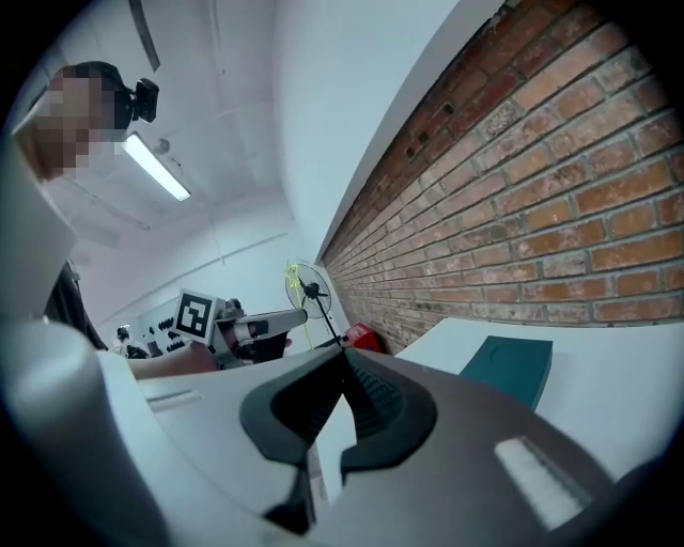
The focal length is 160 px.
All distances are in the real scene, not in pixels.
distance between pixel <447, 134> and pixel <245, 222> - 304 centimeters
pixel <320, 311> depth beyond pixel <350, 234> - 104 centimeters
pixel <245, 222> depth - 253 centimeters
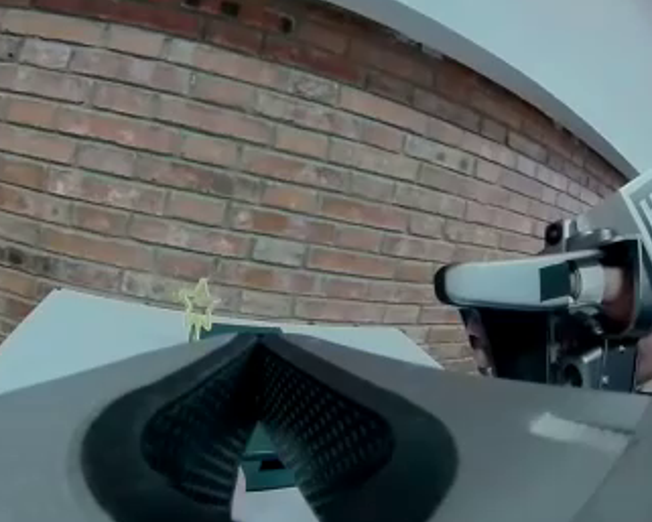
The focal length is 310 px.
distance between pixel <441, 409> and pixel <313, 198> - 59 centimeters
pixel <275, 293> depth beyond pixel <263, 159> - 10 centimeters
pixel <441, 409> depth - 7 centimeters
